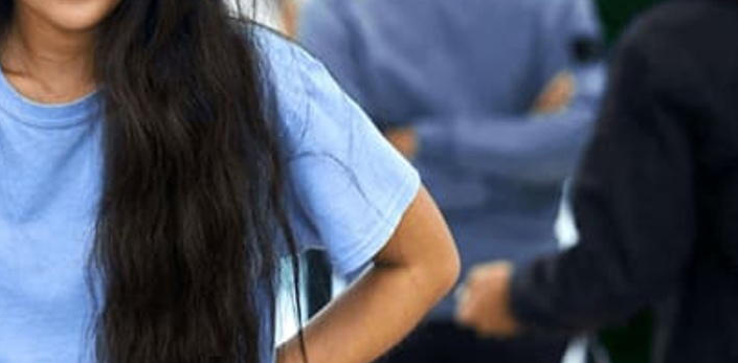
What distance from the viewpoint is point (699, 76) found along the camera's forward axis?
2572 mm

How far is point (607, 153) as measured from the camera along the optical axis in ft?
8.67

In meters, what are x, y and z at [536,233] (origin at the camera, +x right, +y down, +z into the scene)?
(0.26, 0.08, 3.38)

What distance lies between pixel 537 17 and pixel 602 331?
1.25 metres

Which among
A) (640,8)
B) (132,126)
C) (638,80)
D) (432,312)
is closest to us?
(132,126)

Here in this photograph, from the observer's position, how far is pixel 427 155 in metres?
3.29

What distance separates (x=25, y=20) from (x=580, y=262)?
4.00 feet

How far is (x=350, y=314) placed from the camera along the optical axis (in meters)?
1.76

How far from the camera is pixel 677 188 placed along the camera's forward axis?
257 cm

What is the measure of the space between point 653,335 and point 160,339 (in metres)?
3.08

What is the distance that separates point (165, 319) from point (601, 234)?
3.90ft

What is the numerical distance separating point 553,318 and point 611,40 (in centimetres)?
187

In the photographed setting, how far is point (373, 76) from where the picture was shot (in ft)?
11.0

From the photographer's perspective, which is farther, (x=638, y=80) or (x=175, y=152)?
(x=638, y=80)

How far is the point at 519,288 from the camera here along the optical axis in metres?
2.87

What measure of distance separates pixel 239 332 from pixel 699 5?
3.95 feet

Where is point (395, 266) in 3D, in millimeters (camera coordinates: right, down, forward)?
(21, 68, 1749)

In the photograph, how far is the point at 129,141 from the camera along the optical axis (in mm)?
1555

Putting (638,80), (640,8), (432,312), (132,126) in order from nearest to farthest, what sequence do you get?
(132,126)
(638,80)
(432,312)
(640,8)

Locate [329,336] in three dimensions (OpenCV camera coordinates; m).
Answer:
(-0.03, 0.12, 1.75)

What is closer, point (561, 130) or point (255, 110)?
point (255, 110)

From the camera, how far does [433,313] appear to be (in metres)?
3.33

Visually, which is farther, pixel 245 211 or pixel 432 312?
pixel 432 312
